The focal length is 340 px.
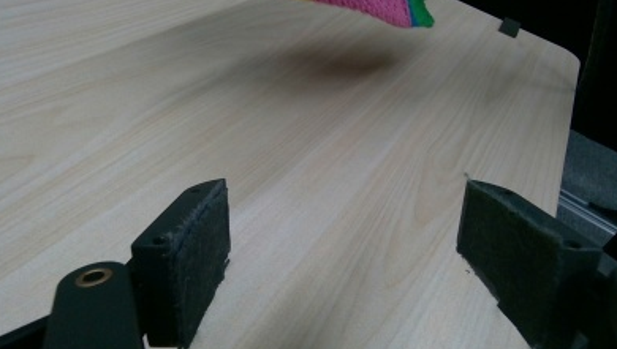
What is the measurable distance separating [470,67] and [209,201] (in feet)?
0.99

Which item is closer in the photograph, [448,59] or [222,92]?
[222,92]

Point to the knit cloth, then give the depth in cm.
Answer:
(375,5), 21.3 cm

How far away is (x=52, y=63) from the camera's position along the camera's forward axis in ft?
0.68

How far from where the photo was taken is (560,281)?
6.4cm

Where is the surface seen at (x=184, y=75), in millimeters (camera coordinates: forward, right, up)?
(223, -80, 65)

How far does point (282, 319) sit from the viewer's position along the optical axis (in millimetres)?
136

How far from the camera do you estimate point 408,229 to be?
0.18 meters

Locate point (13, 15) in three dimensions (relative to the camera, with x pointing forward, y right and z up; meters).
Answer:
(0.230, -0.195, 0.106)

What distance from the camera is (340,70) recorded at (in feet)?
0.86

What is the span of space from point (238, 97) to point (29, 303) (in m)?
0.15

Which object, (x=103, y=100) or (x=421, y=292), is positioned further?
(x=103, y=100)

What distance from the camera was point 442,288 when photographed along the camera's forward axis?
158 mm

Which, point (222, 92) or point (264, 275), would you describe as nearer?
point (264, 275)

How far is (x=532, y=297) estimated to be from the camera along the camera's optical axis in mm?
71

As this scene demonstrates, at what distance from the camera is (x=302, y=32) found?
11.45 inches

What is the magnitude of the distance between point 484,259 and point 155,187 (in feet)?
0.47
